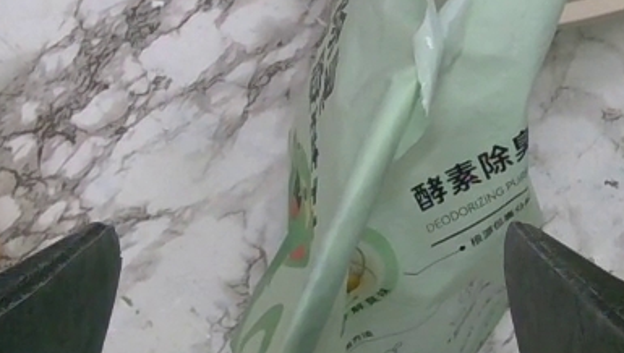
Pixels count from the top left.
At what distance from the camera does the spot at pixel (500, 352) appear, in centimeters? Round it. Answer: 43 cm
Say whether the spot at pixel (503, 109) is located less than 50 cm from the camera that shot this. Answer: yep
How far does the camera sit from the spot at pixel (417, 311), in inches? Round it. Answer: 11 in
